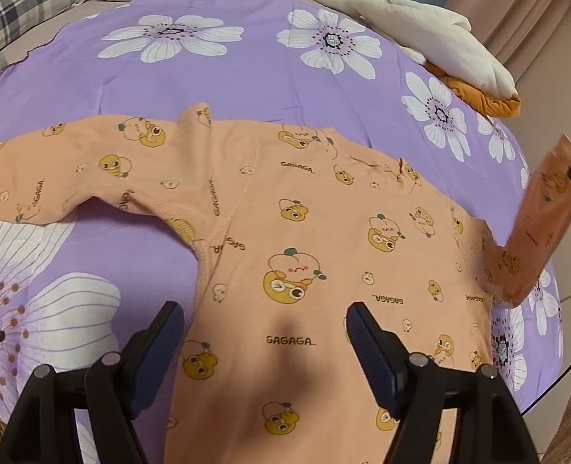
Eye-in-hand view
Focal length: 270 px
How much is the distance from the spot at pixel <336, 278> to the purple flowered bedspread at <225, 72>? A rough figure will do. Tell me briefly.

distance from the spot at pixel <336, 278> to the purple flowered bedspread at <225, 72> is roughly 300mm

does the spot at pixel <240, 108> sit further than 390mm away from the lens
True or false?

false

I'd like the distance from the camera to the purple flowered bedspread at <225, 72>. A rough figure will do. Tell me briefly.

Relative to the camera, the purple flowered bedspread at <225, 72> sits at a depth of 309mm.

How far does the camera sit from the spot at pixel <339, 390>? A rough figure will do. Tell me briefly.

The spot at pixel <339, 390> appears at a camera distance of 160mm.

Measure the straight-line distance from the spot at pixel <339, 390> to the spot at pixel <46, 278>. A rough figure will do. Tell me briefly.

The straight-line distance between the spot at pixel <339, 390> and the spot at pixel <46, 278> is 221mm.

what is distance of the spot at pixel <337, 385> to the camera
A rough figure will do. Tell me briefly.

Looking through the camera, the spot at pixel <337, 385> is about 162mm away.

